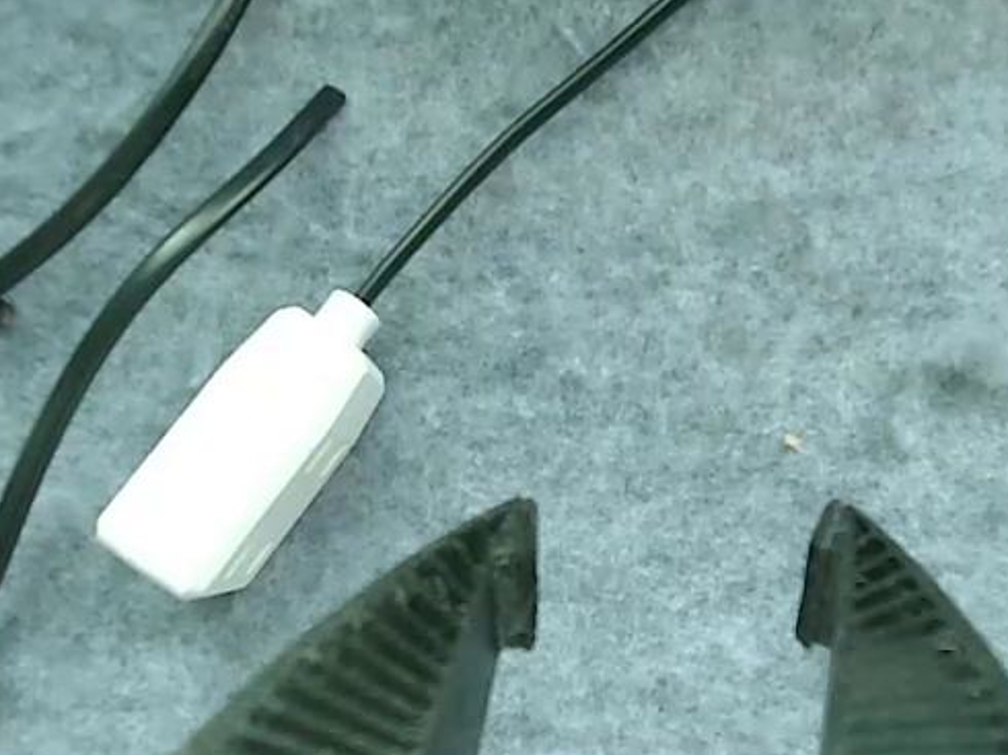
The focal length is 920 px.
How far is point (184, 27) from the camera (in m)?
0.187
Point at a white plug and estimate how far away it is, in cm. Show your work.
Location: (239, 465)
Opposite edges: (152, 577), (366, 306)
Size in the image = √((366 - 152)² + (577 - 306)²) = 345 px
Real size ≈ 5.6 cm
Depth = focal length × real size / size in the image = 920 × 5.6 / 345 = 14.9 cm
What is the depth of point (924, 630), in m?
0.096
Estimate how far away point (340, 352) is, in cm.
15.7
